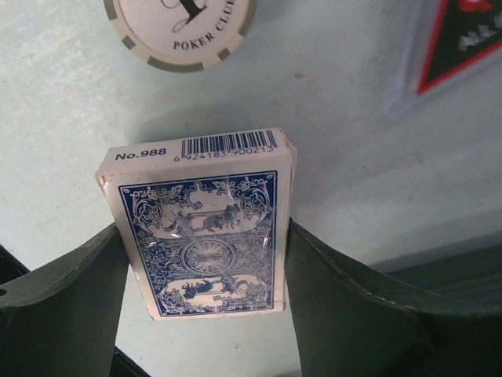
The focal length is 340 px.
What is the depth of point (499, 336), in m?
0.039
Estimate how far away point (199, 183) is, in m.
0.112
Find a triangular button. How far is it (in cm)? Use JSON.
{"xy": [471, 32], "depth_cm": 11.1}
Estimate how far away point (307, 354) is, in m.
0.103
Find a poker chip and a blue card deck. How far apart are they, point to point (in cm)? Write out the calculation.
Poker chip: pixel (180, 32), depth ≈ 9.1 cm
Blue card deck: pixel (200, 236), depth ≈ 12.5 cm
Offset across the image ≈ 6.0 cm
Depth offset = 12.5 − 9.1 = 3.4 cm
Straight-line distance = √(offset across the image² + depth offset²) = √(6.0² + 3.4²) = 6.9 cm
